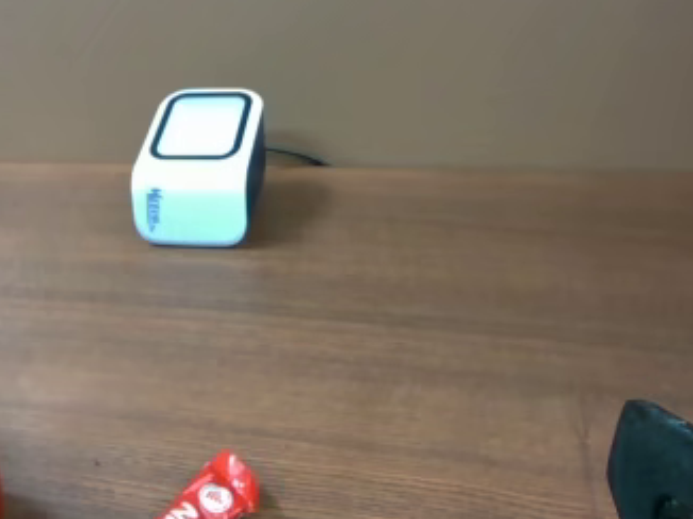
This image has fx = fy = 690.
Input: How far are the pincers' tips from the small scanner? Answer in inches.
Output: 17.1
